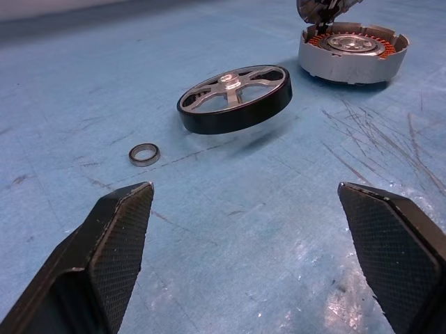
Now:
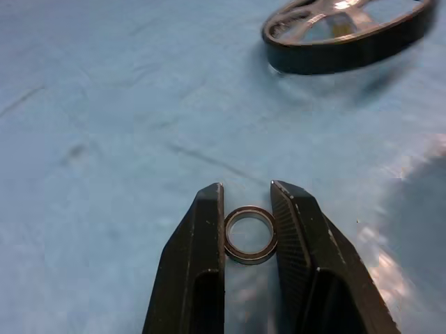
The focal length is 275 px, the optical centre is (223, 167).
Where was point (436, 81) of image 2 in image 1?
[295, 143]
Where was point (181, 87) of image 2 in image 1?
[113, 136]
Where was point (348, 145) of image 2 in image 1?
[217, 186]
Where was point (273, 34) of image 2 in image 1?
[186, 103]
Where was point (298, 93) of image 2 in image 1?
[196, 146]
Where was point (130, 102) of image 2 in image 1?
[72, 145]
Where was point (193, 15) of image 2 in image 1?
[141, 81]
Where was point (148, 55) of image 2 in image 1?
[96, 109]
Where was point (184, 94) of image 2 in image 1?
[114, 142]
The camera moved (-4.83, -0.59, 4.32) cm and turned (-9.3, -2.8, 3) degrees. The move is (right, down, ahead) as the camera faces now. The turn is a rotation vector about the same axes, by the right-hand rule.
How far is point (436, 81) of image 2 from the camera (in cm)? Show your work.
Match in image 1: (295, 143)
Lens distortion: small
Corrected for the turn = (295, 143) rotated by (9.3, 2.8, -3) degrees = (309, 92)
Disparity in x = 309 - 436 = -127 px
Pixels from centre = 309 - 223 = 86 px
Depth = (focal length * move right - pixels from centre * move ahead) / disparity = (275 * (-4.83) - 86 * 4.32) / (-127) = (-1328.25 - 371.52) / (-127) = -1699.77 / (-127) = 13.4 cm
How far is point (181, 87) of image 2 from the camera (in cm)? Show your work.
Match in image 1: (113, 136)
Lens distortion: small
Corrected for the turn = (113, 136) rotated by (9.3, 2.8, -3) degrees = (123, 96)
Disparity in x = 123 - 181 = -58 px
Pixels from centre = 123 - 223 = -100 px
Depth = (focal length * move right - pixels from centre * move ahead) / disparity = (275 * (-4.83) - (-100) * 4.32) / (-58) = (-1328.25 - (-432)) / (-58) = -896.25 / (-58) = 15.5 cm
